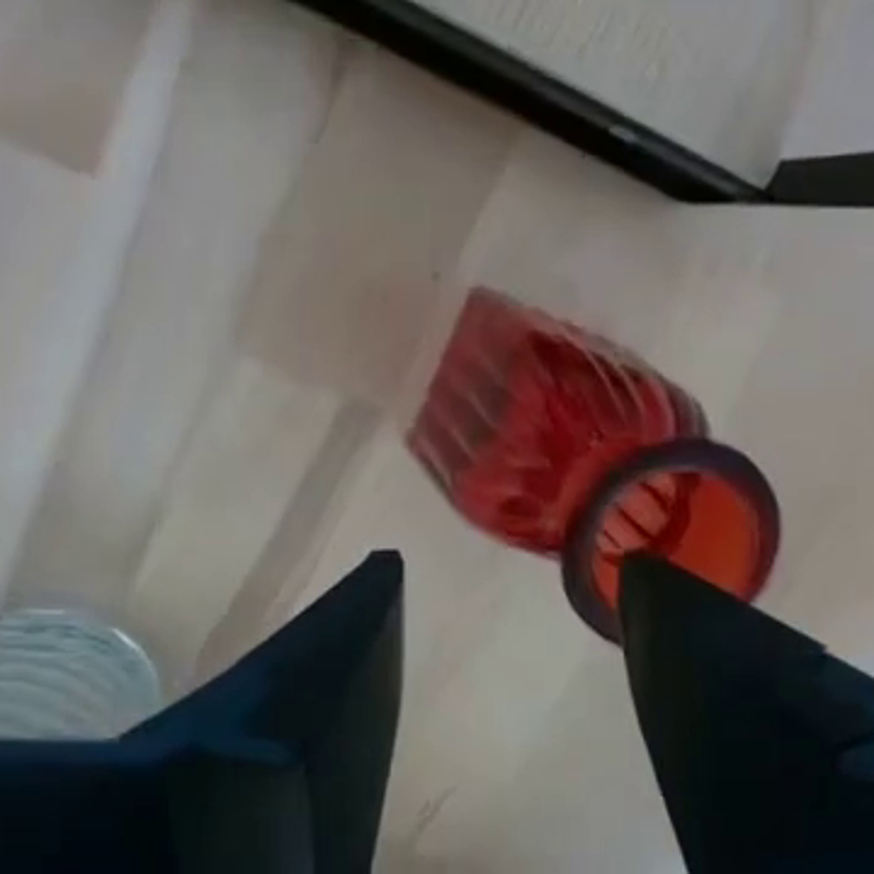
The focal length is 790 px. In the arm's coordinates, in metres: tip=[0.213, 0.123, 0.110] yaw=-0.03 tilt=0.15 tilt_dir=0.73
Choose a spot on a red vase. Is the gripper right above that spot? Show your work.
Red vase: pixel (571, 484)
Where the gripper would land: (438, 433)
Gap right in the image ≈ 0.019 m
Gap up in the image ≈ 0.003 m
Image right, in the arm's axes = (cos(yaw), sin(yaw)) = (cos(-0.03), sin(-0.03)) = (1.000, -0.030)
Image up, in the arm's axes = (-sin(yaw), cos(yaw)) = (0.030, 1.000)
Move = gap right × image right + gap up × image up = 0.019 × (1.000, -0.030) + 0.003 × (0.030, 1.000) = (0.019, 0.002) m
Goal = tip + move = (0.213, 0.123) + (0.019, 0.002) = (0.232, 0.125) m
Distance to move = √(0.019² + 0.002²) = 0.019 m
Lined up (within 0.02 m)? 0.019 < 0.02, so yes
